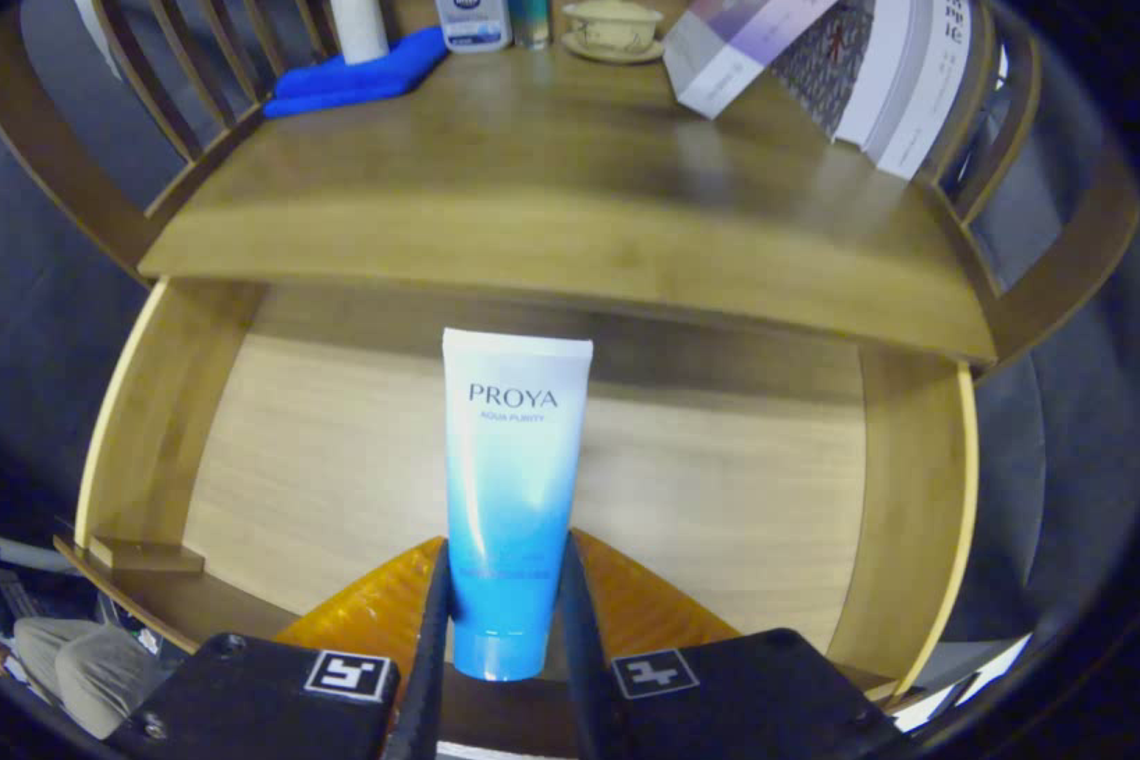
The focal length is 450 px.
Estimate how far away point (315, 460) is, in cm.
26.8
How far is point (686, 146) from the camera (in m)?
0.221
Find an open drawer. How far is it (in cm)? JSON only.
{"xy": [277, 468], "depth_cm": 26.7}
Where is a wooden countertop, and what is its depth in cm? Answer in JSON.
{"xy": [556, 162], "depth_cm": 22.0}
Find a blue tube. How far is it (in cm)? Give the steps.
Pixel: (511, 496)
Edges: (447, 503), (571, 514)
Size in pixels = √((571 - 447)² + (514 - 503)²) = 124 px
Physical size ≈ 3.4 cm
Depth = focal length × physical size / size in pixels = 450 × 3.4 / 124 = 12.3 cm
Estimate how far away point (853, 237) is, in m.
0.177
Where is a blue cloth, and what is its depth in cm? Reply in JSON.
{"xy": [354, 75], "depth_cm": 27.5}
